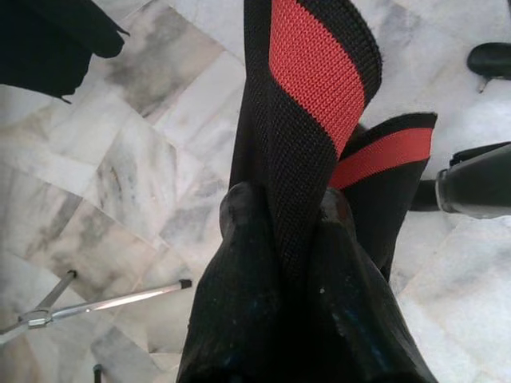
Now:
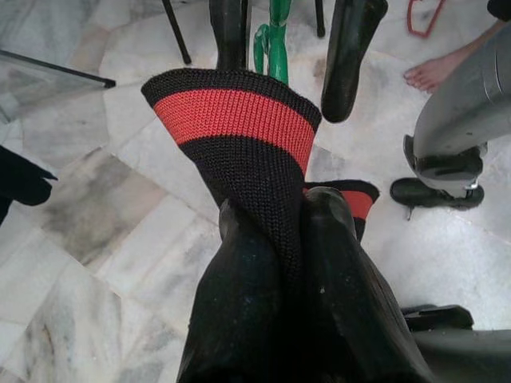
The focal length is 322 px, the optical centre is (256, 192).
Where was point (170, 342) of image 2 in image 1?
[218, 191]
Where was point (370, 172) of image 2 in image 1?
[448, 34]
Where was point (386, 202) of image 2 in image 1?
[459, 71]
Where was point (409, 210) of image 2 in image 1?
[485, 81]
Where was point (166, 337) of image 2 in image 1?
[215, 186]
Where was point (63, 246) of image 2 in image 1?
[125, 98]
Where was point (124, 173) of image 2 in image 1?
[181, 27]
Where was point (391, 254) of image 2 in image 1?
[450, 127]
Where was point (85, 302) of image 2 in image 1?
[145, 151]
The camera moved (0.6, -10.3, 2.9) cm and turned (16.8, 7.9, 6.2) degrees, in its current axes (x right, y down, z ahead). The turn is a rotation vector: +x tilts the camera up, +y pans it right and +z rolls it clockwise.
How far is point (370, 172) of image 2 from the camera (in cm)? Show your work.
Match in image 1: (448, 34)
Lens distortion: small
Without the rotation = (448, 34) rotated by (-16.8, -7.9, -6.2) degrees = (367, 131)
Shift in y = 131 − 172 = -41 px
Pixels from centre = 131 − 192 = -61 px
Depth = (focal length × move down − pixels from centre × move ahead) ÷ shift = (322 × (-10.3) − (-61) × 2.9) ÷ (-41) = (-3316.6 − (-176.9)) ÷ (-41) = -3139.7 ÷ (-41) = 76.6 cm
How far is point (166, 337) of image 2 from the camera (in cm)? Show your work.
Match in image 1: (215, 186)
Lens distortion: small
Without the rotation = (215, 186) rotated by (-16.8, -7.9, -6.2) degrees = (171, 291)
Shift in y = 291 − 337 = -46 px
Pixels from centre = 291 − 192 = 99 px
Depth = (focal length × move down − pixels from centre × move ahead) ÷ shift = (322 × (-10.3) − 99 × 2.9) ÷ (-46) = (-3316.6 − 287.1) ÷ (-46) = -3603.7 ÷ (-46) = 78.3 cm
